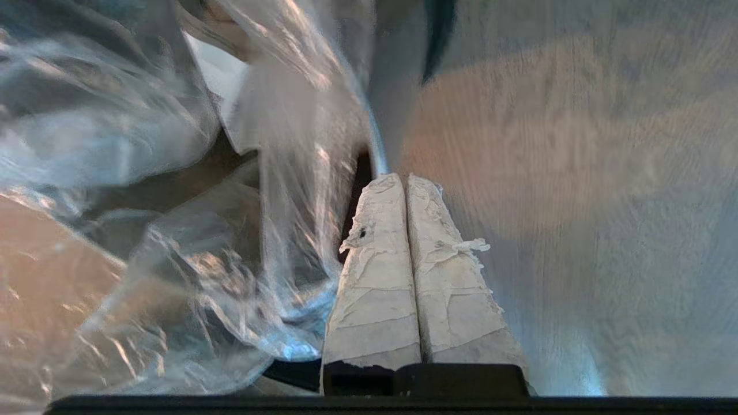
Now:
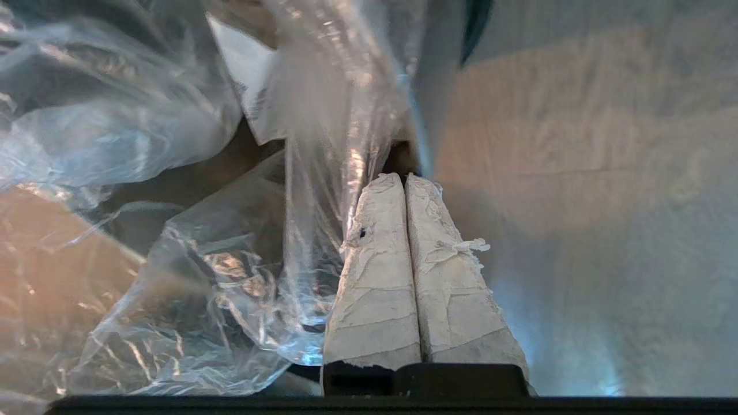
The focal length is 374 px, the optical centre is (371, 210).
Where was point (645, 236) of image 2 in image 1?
[612, 232]
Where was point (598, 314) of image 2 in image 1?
[575, 311]
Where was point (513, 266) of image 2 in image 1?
[491, 266]
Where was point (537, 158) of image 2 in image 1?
[506, 161]
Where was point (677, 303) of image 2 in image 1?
[647, 296]
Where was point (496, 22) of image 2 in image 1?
[459, 35]
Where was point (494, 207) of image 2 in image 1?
[470, 209]
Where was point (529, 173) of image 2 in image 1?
[500, 176]
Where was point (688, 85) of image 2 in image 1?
[637, 90]
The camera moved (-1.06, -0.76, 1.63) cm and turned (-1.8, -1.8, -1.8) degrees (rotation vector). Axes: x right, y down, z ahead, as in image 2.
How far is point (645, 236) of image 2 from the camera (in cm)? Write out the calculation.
Same point in image 1: (612, 232)
Lens distortion: small
With the camera's turn undone = (612, 232) rotated by (1.8, 1.8, 1.8) degrees = (628, 228)
Shift in x = 628 − 645 = -17 px
Pixels from centre = 628 − 371 = 257 px
Depth = (focal length × move right − pixels from centre × move ahead) / shift = (374 × (-1.06) − 257 × 1.63) / (-17) = (-396.44 − 418.91) / (-17) = -815.35 / (-17) = 48.0 cm
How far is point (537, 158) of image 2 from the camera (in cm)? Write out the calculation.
Same point in image 1: (506, 161)
Lens distortion: small
With the camera's turn undone = (506, 161) rotated by (1.8, 1.8, 1.8) degrees = (522, 153)
Shift in x = 522 − 537 = -15 px
Pixels from centre = 522 − 371 = 151 px
Depth = (focal length × move right − pixels from centre × move ahead) / shift = (374 × (-1.06) − 151 × 1.63) / (-15) = (-396.44 − 246.13) / (-15) = -642.57 / (-15) = 42.8 cm
